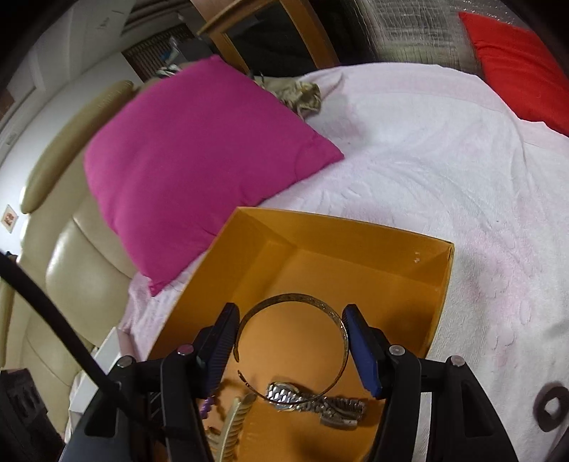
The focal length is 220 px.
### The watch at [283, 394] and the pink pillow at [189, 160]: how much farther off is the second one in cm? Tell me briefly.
Around 11.7 centimetres, I think.

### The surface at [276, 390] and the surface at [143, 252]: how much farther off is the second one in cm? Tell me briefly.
Around 12.8 centimetres, I think.

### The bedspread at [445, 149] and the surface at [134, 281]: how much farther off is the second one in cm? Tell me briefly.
Around 12.0 centimetres, I think.

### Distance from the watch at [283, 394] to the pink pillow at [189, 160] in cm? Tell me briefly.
Looks like 29.2 centimetres.

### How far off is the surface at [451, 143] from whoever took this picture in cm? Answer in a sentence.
It's 22.8 centimetres away.

